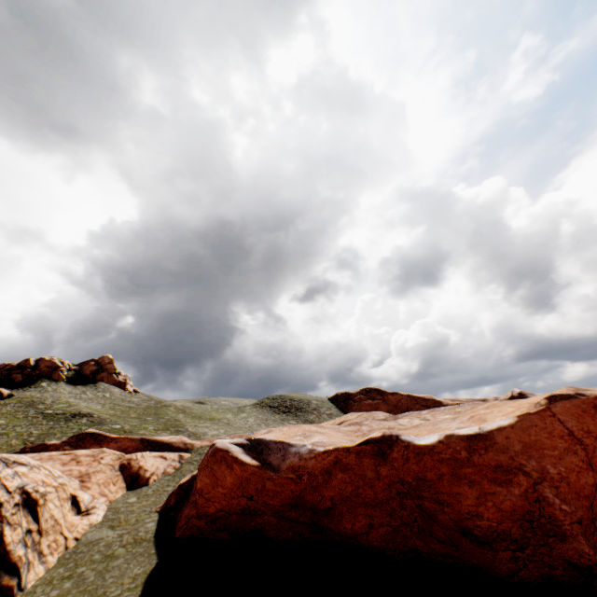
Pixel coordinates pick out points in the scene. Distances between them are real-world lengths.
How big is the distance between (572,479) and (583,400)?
4086mm

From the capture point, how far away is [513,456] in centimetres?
1391

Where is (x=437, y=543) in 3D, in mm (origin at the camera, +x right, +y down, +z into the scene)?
(7236, 12792, 15594)

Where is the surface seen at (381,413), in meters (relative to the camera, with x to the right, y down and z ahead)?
(7.83, 10.80, 27.98)

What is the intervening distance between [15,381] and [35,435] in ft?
83.6

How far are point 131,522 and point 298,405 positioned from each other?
4108cm

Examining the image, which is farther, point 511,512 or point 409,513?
point 409,513

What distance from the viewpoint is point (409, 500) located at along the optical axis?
15.9m

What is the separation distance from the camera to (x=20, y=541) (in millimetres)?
14852

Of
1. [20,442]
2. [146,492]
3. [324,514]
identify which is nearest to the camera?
[324,514]

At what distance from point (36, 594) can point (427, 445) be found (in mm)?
19902

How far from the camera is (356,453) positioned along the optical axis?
16375 mm

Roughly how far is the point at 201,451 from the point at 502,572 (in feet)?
92.1

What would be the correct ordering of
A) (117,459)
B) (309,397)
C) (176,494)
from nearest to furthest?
(176,494) → (117,459) → (309,397)

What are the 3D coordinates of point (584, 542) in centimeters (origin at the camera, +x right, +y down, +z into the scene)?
(1268, 1081, 1323)

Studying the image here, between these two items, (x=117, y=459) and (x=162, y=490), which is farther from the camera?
(x=117, y=459)

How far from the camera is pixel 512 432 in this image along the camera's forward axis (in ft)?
46.7

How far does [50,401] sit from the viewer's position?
163 ft

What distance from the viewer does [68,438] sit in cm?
3250

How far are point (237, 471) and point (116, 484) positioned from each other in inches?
556

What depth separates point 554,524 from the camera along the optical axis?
13.5m

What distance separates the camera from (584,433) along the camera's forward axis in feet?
47.7

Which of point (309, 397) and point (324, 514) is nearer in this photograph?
point (324, 514)
